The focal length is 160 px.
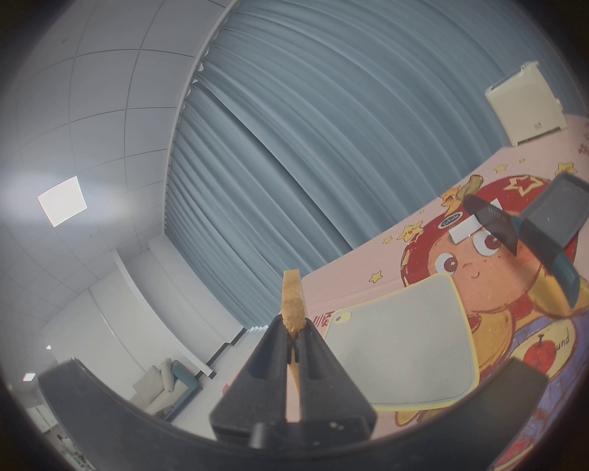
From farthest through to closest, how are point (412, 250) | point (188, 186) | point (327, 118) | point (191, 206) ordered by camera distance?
point (191, 206) → point (188, 186) → point (327, 118) → point (412, 250)

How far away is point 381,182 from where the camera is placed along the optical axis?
846 millimetres

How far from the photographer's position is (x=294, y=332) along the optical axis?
0.250ft

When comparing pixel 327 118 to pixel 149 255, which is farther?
pixel 149 255

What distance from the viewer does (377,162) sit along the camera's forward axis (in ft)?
2.66

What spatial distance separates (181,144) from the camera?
4.993ft

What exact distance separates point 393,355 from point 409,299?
0.10 m

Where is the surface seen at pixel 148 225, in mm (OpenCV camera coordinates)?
(-2869, -190, 2430)

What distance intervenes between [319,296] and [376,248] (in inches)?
9.04

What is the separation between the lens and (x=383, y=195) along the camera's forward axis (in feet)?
2.92

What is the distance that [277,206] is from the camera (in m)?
1.25

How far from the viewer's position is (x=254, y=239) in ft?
5.21

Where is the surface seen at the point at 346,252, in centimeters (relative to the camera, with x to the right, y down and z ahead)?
(37.5, 12.4, 113.4)

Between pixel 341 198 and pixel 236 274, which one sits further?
pixel 236 274

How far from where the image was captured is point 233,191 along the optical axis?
1431 mm

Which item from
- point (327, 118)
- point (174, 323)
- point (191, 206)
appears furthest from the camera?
point (174, 323)

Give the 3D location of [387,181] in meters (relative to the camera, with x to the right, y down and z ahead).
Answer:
(0.539, -0.317, 0.826)

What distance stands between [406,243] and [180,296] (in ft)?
12.36

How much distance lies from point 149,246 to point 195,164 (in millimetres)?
2600

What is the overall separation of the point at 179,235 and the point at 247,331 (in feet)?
7.72

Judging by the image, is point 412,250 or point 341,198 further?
point 341,198

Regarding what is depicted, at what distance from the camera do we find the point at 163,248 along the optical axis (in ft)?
9.43

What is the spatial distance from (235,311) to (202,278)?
0.93 metres
